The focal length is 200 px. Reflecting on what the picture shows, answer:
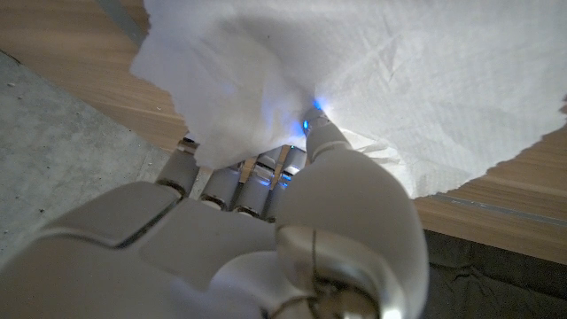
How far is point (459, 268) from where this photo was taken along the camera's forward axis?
20.91 inches
